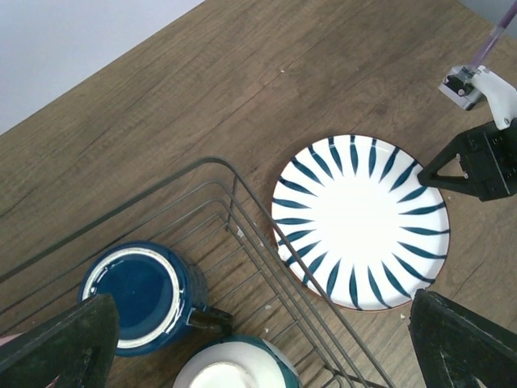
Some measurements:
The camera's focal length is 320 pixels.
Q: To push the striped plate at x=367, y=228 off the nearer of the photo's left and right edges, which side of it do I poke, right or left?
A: Left
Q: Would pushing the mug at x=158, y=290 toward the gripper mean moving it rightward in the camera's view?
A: Yes
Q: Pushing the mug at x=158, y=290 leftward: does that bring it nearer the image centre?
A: No
